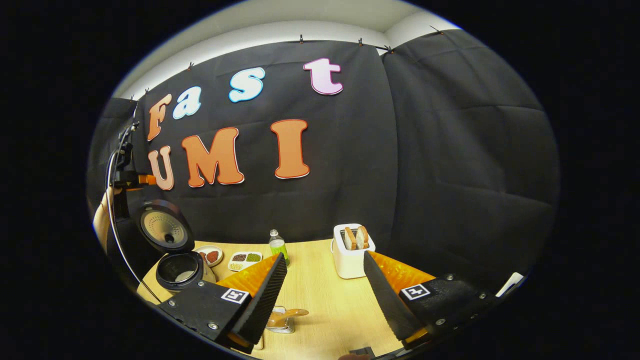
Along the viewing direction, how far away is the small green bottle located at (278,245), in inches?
approximately 21.9 inches

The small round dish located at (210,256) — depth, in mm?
approximately 585 millimeters

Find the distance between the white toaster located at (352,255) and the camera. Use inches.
approximately 17.6 inches

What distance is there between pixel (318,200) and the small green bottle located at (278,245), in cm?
approximately 33.2 centimeters

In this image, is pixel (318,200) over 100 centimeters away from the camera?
no

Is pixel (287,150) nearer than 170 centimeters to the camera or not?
yes

